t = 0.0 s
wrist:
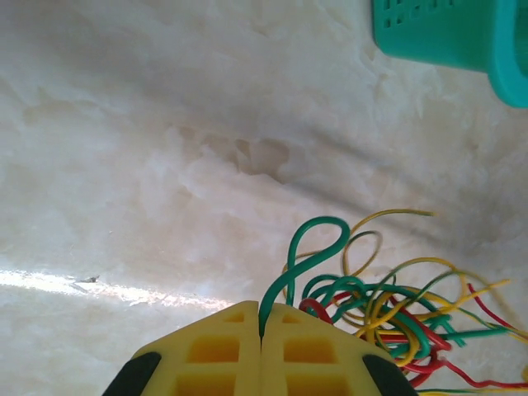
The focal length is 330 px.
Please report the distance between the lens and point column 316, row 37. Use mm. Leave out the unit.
210
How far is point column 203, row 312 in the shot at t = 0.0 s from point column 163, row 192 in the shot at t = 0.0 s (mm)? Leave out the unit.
89
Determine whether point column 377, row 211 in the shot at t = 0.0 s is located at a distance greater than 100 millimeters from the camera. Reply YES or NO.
YES
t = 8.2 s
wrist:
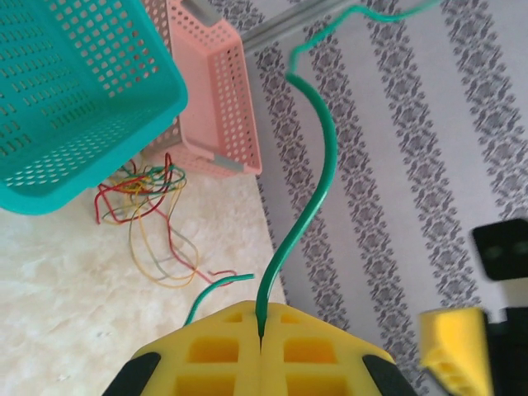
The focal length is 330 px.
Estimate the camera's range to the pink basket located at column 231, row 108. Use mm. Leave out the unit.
628
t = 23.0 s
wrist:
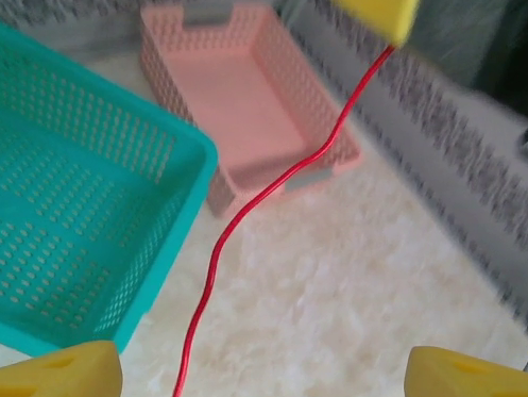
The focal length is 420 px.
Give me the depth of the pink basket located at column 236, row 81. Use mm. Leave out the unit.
656
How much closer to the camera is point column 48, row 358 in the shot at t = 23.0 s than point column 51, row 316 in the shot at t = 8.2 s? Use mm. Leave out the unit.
224
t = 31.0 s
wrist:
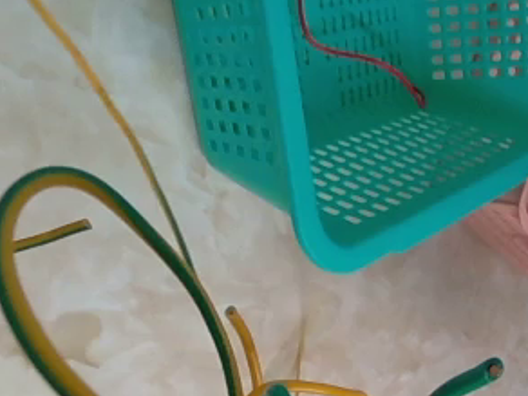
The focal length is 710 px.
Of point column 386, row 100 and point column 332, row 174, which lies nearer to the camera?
point column 332, row 174
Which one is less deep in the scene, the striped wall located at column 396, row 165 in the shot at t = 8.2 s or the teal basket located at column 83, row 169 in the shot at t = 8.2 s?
teal basket
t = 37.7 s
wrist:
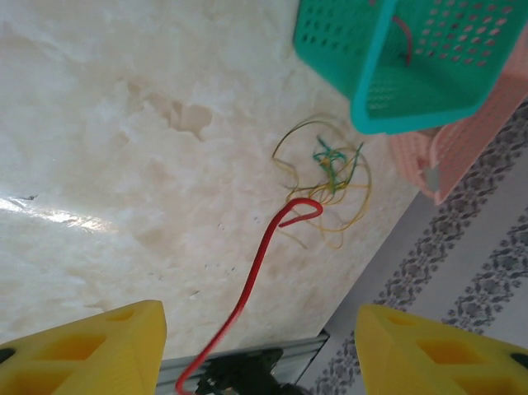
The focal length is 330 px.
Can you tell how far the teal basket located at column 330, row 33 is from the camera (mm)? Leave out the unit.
242
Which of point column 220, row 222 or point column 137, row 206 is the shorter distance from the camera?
point column 137, row 206
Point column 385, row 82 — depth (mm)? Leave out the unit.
321
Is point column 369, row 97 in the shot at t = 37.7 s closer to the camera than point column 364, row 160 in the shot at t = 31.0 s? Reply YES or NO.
YES
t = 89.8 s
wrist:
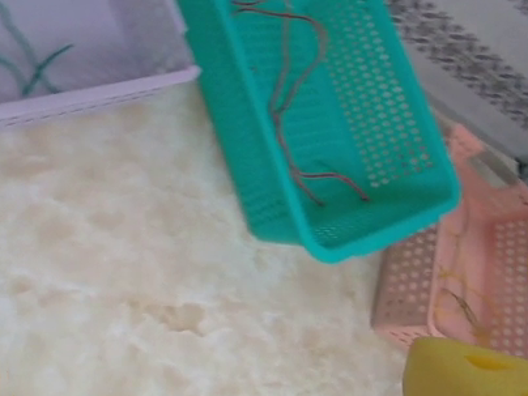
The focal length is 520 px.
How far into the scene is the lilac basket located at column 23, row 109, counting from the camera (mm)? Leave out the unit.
333
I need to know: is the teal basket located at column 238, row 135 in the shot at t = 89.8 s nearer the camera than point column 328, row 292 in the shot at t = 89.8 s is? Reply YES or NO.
YES
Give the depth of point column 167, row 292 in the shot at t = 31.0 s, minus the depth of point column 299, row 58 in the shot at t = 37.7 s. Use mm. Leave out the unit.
75
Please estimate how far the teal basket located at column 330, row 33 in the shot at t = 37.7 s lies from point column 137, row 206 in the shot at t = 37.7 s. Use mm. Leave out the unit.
206
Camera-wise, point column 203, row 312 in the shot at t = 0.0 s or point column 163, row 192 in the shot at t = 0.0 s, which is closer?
point column 163, row 192 in the shot at t = 0.0 s
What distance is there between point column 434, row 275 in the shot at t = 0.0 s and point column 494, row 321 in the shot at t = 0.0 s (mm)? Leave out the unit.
156
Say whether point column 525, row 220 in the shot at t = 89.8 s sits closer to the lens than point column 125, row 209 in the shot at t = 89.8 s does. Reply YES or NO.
NO
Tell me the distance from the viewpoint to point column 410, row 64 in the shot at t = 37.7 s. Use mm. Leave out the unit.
390
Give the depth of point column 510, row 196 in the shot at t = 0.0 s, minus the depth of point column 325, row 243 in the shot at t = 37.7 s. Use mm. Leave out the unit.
-187
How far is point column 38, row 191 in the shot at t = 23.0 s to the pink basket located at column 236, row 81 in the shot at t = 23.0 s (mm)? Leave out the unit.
336
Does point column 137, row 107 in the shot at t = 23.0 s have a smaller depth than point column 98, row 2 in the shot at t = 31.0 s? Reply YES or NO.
NO
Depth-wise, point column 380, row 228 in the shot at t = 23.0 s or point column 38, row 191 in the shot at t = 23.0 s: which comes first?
point column 38, row 191 in the shot at t = 23.0 s
